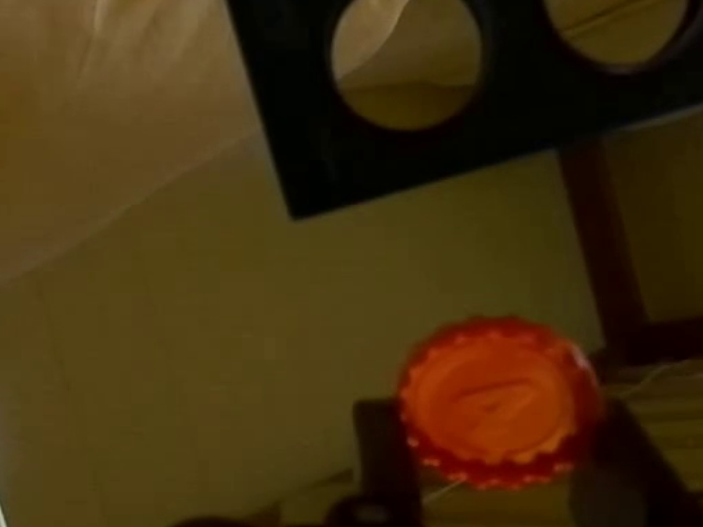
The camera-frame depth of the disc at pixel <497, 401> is 16 cm.
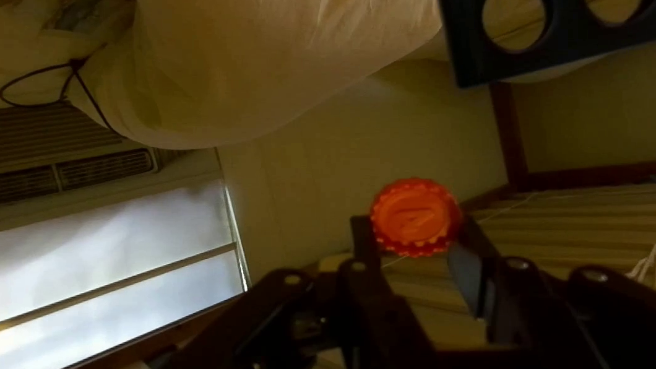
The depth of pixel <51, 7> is 47 cm.
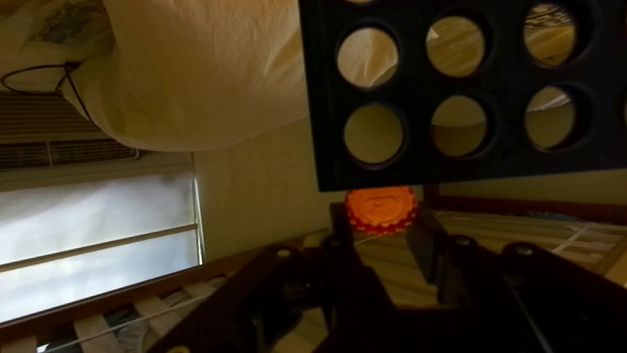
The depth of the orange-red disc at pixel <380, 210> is 15 cm.
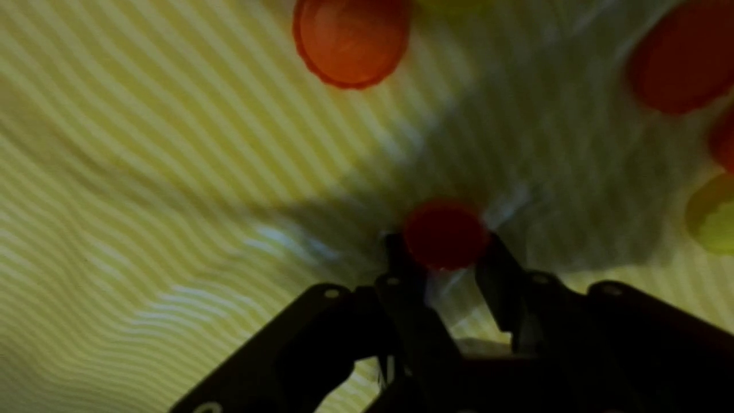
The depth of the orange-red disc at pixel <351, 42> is 12 cm.
